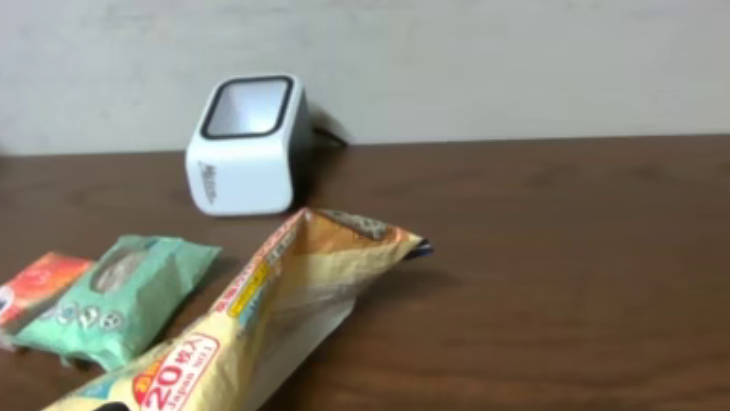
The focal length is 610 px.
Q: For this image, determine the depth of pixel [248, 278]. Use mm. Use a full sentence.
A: The photo places pixel [248, 278] at a depth of 295 mm.
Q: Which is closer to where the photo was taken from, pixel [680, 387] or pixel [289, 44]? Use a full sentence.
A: Looking at pixel [680, 387] and pixel [289, 44], the camera sits closer to pixel [680, 387].
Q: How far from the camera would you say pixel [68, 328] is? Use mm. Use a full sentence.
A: The range from the camera to pixel [68, 328] is 379 mm.
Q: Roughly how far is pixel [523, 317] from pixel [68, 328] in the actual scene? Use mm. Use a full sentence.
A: A straight line from pixel [523, 317] to pixel [68, 328] would be 270 mm long.
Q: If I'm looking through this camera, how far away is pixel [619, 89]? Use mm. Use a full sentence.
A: Pixel [619, 89] is at a depth of 558 mm.
